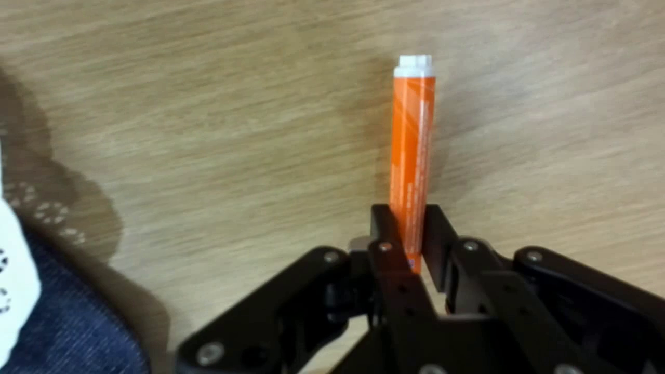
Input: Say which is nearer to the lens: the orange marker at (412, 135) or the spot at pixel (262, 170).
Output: the orange marker at (412, 135)
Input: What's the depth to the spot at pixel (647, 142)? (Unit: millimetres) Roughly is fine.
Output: 186 mm
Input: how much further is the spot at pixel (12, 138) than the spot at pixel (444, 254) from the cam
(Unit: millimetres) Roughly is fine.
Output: 27 mm
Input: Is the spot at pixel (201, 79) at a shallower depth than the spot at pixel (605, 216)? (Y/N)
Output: Y
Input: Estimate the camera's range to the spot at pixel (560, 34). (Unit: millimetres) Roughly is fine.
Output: 164 mm
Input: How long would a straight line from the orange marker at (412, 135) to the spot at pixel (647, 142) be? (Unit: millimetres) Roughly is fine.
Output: 129 mm
